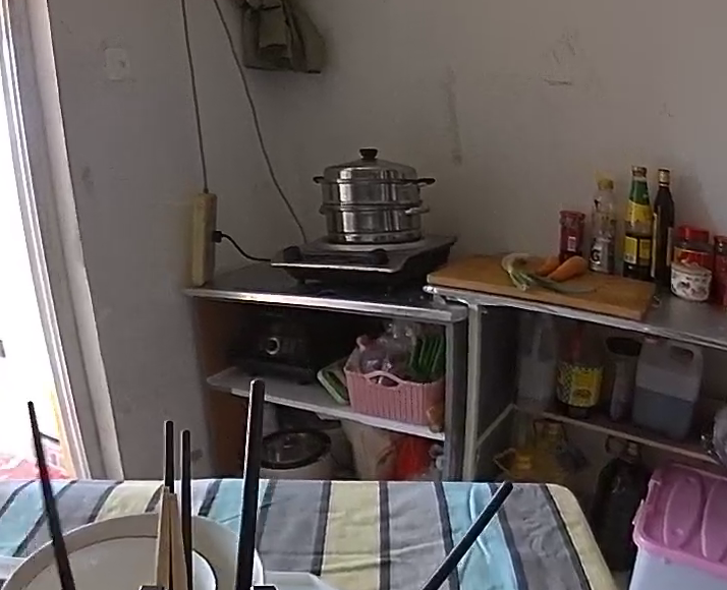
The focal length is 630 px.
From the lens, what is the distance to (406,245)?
4.691 feet

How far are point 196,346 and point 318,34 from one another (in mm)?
985

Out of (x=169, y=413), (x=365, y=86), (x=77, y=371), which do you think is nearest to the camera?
(x=77, y=371)

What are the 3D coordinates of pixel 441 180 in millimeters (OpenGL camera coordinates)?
(219, 314, -1686)

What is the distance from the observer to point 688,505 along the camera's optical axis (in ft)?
3.86

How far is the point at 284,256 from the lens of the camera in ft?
4.70

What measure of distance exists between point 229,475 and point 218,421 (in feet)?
0.58

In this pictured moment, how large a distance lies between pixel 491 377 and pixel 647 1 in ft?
3.35

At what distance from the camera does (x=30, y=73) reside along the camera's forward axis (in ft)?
4.09

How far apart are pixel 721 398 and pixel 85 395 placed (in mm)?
1571

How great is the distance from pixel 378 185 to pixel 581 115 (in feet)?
1.83

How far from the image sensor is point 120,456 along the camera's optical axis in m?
1.44

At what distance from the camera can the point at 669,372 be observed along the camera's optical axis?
51.69 inches

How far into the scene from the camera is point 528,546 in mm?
461

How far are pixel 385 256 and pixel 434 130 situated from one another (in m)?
0.52

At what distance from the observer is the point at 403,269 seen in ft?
4.49

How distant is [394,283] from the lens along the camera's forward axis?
4.523 ft

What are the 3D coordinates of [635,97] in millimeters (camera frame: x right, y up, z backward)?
(681, 508, -1385)

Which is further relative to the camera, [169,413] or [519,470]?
[169,413]

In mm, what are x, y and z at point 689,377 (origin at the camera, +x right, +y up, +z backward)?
(753, -135, -1287)

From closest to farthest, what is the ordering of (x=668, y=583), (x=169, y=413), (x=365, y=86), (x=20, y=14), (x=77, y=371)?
(x=668, y=583), (x=20, y=14), (x=77, y=371), (x=169, y=413), (x=365, y=86)

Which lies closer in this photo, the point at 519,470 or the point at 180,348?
the point at 519,470

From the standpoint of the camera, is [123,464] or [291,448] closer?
[123,464]
